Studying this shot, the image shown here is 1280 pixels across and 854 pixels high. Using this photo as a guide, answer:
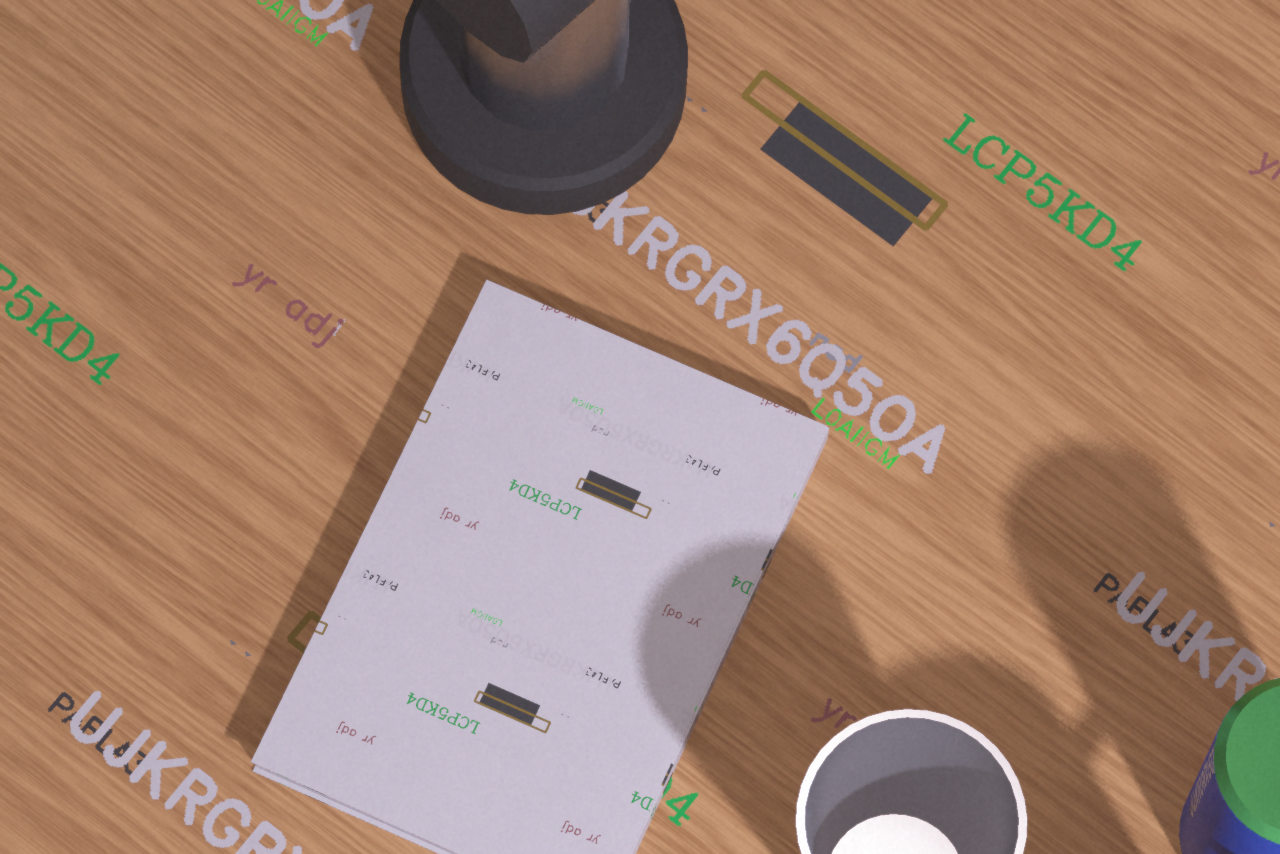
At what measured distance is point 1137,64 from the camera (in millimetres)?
2196

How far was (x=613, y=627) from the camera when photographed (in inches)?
82.69

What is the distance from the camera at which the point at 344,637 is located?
2.097 m

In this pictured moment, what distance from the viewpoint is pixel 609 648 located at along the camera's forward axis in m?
2.098

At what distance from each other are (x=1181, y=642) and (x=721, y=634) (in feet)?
0.602

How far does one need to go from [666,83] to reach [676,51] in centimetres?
1.4

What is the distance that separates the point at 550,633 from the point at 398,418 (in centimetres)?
11.3

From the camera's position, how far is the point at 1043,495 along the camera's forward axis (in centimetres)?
213.6

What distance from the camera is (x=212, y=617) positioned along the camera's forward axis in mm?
2115

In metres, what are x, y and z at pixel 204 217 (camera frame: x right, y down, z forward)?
(-0.177, -0.085, 2.168)

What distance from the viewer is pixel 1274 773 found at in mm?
1976

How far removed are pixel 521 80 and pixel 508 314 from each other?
0.101m

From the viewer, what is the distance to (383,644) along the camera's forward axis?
2097 millimetres

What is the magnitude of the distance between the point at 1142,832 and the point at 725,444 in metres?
0.225

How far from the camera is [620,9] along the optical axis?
207.3 cm

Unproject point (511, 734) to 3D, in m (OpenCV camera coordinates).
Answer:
(-0.050, 0.120, 2.086)

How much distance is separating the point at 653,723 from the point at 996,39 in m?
0.328

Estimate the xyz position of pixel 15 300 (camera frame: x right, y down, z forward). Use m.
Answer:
(-0.252, -0.051, 2.155)
